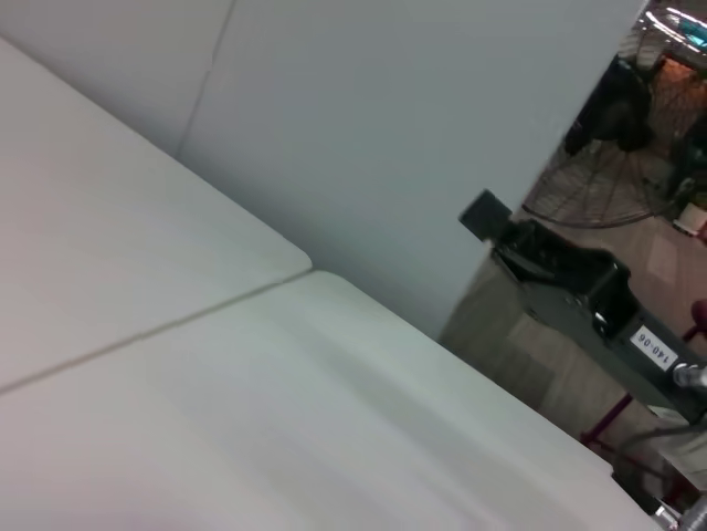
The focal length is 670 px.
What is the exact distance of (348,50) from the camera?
701mm

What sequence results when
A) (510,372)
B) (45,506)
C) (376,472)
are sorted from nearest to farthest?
1. (45,506)
2. (376,472)
3. (510,372)

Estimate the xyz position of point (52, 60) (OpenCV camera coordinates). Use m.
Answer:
(-0.372, -0.264, 0.862)

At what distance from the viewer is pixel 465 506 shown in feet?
1.558

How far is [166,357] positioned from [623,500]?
392 mm

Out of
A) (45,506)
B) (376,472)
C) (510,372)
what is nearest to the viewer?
(45,506)

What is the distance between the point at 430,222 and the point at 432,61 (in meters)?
0.162

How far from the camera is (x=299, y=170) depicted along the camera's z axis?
75.2cm

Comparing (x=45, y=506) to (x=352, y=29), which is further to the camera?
(x=352, y=29)

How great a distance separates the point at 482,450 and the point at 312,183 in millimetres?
350

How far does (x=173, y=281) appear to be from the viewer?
560 mm

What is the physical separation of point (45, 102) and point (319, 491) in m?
0.570

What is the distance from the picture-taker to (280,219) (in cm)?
77.6

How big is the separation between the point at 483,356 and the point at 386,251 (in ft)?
4.765

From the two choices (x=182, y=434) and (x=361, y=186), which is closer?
(x=182, y=434)

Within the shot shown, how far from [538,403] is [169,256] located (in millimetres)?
1638

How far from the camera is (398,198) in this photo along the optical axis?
71.4 centimetres

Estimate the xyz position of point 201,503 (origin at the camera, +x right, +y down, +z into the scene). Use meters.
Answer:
(-0.080, 0.132, 0.379)

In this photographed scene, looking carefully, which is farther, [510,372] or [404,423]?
[510,372]

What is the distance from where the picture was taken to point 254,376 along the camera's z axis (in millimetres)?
497

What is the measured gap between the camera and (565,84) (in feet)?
2.083

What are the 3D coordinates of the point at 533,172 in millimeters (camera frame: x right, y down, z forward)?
(183, -94, 662)

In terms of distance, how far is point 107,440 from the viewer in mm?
388
